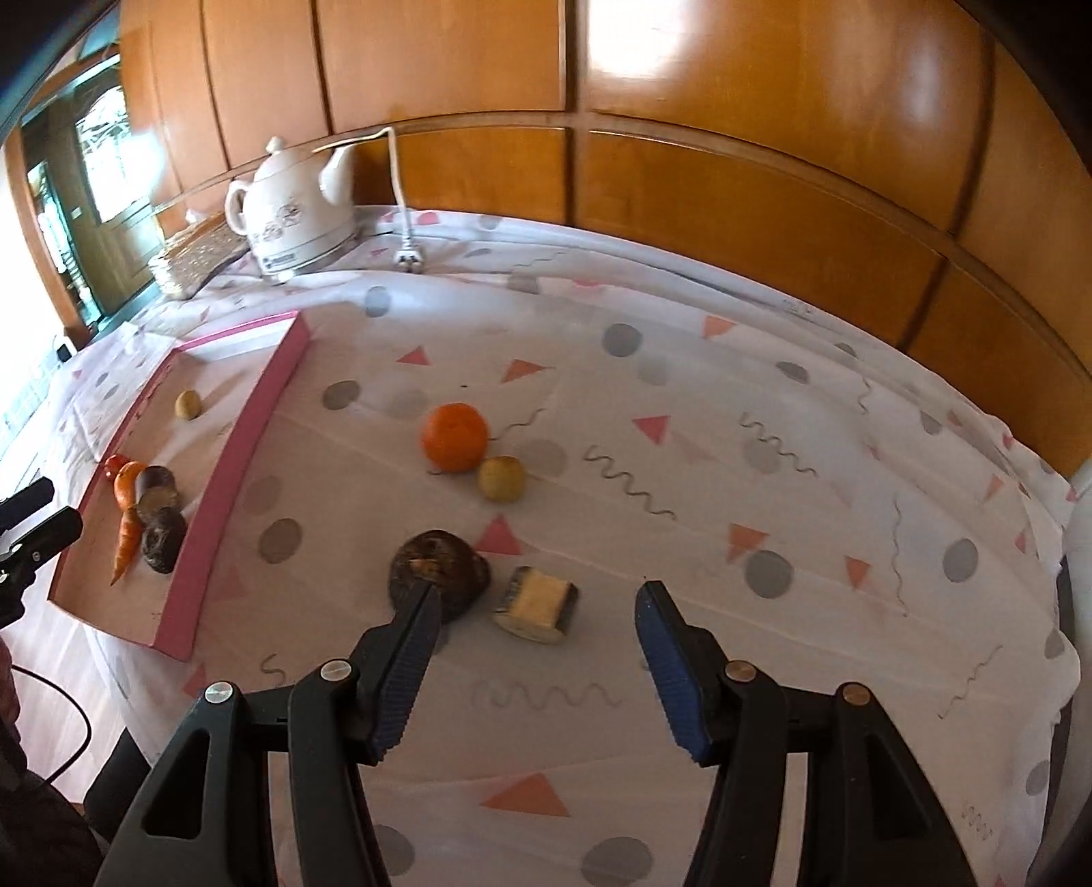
> In the picture, is moving to the pink-rimmed tray seen at column 240, row 368 from the centre a move away from or towards the left edge?
towards
> Would the NumPy slice img[:, :img.shape[1] // 2] include the part of the pink-rimmed tray seen at column 240, row 368?
yes
